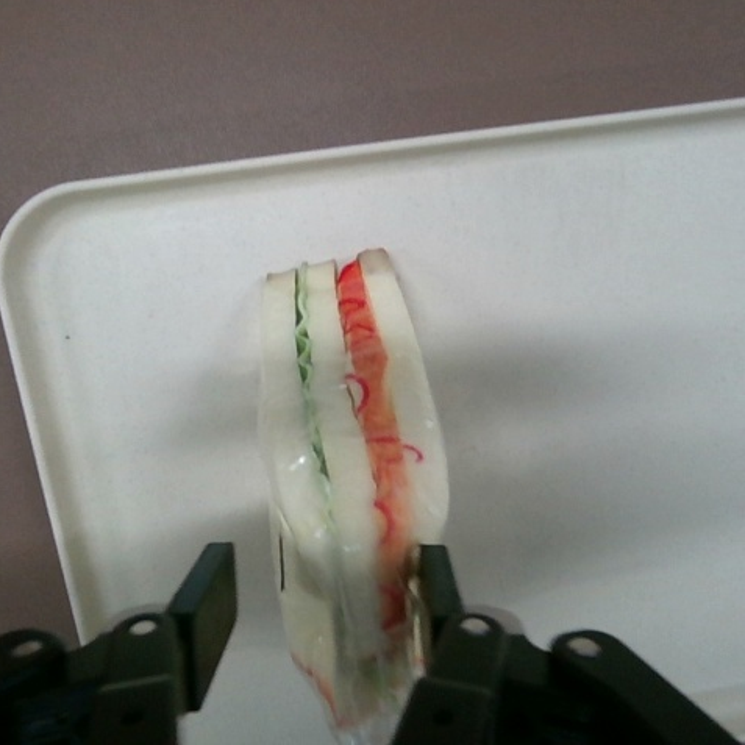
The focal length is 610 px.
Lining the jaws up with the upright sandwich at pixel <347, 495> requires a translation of 0.005 m right and 0.026 m up.
